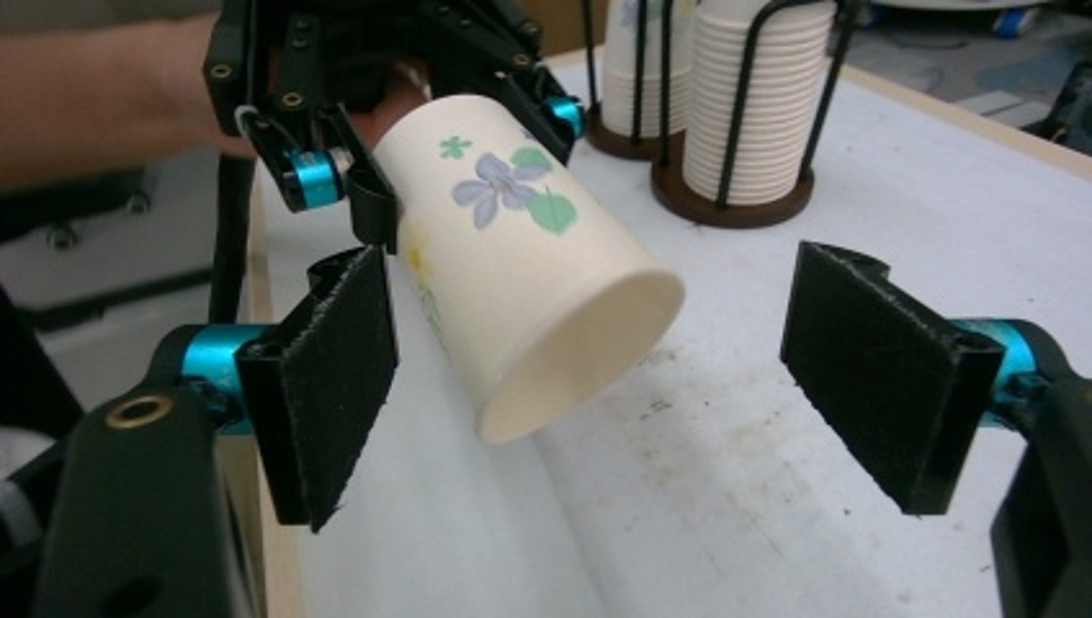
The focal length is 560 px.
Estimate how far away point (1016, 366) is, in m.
0.076
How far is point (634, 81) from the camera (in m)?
0.391
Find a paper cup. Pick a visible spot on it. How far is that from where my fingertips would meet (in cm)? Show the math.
Where the fingertips would meet: at (589, 341), depth ~ 11.2 cm
Paper cup: at (552, 302), depth ~ 12.1 cm
Ahead = object depth - fingertip depth = 12.1 - 11.2 = 0.9 cm
Right of the fingertips ~ -0.7 cm
Down from the fingertips ~ -0.8 cm
Total distance = sqrt(ahead**2 + right**2 + down**2) = sqrt(0.9**2 + (-0.7)**2 + (-0.8)**2) = 1.4 cm
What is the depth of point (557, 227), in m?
0.130
